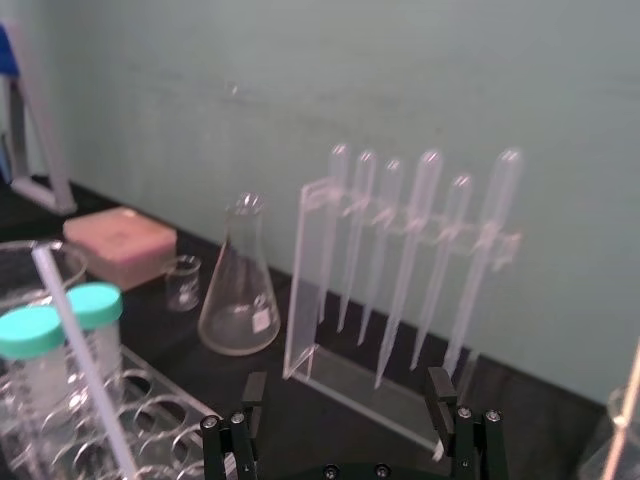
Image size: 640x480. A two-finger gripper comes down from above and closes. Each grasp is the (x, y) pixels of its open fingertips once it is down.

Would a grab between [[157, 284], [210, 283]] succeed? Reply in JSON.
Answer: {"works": true}

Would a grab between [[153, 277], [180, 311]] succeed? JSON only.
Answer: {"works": false, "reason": "slips"}

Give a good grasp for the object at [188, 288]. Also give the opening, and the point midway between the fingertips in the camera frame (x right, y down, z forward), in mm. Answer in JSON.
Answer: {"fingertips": [[155, 278], [209, 290]], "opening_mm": 70, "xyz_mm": [-166, 45, 461]}

